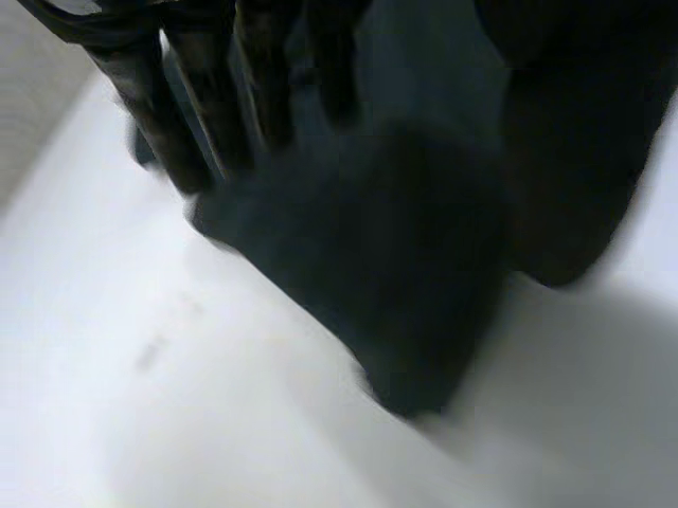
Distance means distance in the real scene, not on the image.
d(pixel (46, 114), pixel (94, 157)) ... 81 millimeters
pixel (48, 77) distance to camera ... 582 millimeters
depth of pixel (46, 114) ... 591 millimeters
pixel (92, 160) depth ... 637 millimeters
dist pixel (92, 160) to pixel (2, 239) ... 170 millimeters
distance from camera to pixel (94, 157) ... 638 millimeters
